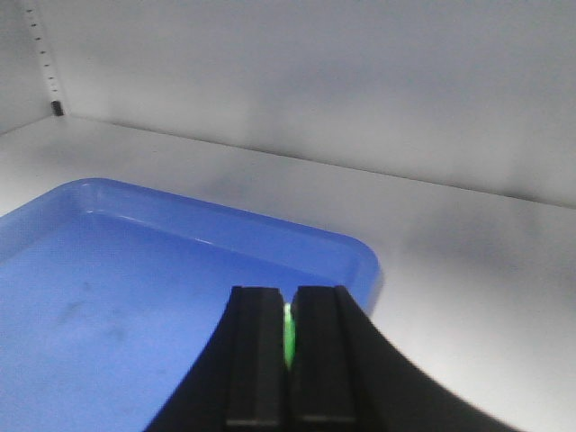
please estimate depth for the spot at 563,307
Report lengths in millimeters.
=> 332 mm
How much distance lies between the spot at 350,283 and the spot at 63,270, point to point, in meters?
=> 0.236 m
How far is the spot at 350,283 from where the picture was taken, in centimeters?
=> 32.5 cm
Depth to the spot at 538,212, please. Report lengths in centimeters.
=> 44.4 cm
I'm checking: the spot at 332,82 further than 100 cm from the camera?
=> no
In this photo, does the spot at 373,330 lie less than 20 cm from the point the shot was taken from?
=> yes
